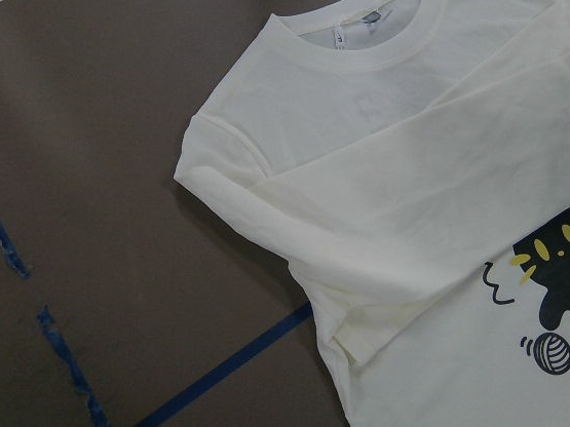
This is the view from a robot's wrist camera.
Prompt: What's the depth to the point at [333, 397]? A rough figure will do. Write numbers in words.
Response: Thirty-five centimetres

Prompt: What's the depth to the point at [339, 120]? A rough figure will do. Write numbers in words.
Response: Forty-two centimetres

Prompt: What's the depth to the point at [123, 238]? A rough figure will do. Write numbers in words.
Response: Thirty-nine centimetres

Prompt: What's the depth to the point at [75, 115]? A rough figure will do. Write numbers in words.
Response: Forty-two centimetres

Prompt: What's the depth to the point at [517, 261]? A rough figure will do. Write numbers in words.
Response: Thirty-eight centimetres

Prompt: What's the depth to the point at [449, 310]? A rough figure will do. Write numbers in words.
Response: Thirty-seven centimetres

